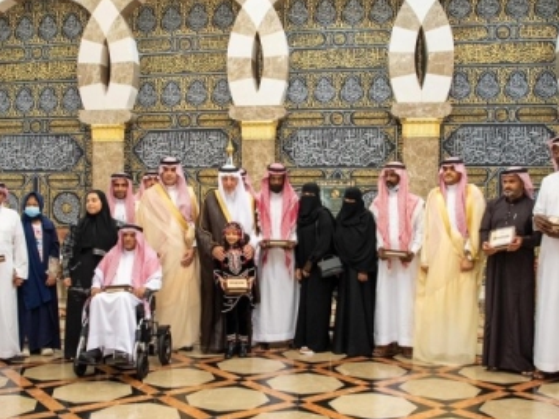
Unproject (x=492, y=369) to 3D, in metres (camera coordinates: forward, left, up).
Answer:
(4.92, -1.50, -1.13)

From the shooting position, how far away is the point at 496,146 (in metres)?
7.26

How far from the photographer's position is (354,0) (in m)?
7.50

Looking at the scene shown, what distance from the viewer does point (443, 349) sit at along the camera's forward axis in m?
5.16

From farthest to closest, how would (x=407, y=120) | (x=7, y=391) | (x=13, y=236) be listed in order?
(x=407, y=120), (x=13, y=236), (x=7, y=391)

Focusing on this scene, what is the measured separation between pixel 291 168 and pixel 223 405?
12.8ft

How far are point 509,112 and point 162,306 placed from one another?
13.6 ft

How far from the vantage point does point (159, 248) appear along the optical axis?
220 inches

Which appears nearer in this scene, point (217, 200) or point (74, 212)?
point (217, 200)

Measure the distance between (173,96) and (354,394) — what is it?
4.59 m

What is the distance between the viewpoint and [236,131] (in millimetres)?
7634

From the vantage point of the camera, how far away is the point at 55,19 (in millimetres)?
8030

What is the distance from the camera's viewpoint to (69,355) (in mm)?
5095

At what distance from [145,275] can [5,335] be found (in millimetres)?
1158

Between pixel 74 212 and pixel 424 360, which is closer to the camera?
pixel 424 360

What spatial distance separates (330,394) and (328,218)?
1657mm

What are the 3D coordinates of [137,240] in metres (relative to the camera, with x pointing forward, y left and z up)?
(4.94, 1.02, -0.22)

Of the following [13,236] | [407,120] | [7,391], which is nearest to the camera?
[7,391]

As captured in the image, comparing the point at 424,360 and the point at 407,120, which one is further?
the point at 407,120

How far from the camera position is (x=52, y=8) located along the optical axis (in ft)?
26.3

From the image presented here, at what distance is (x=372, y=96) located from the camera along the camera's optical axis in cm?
748

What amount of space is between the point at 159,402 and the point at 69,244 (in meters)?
1.63

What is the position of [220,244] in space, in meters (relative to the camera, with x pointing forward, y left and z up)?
(5.50, 0.47, -0.27)
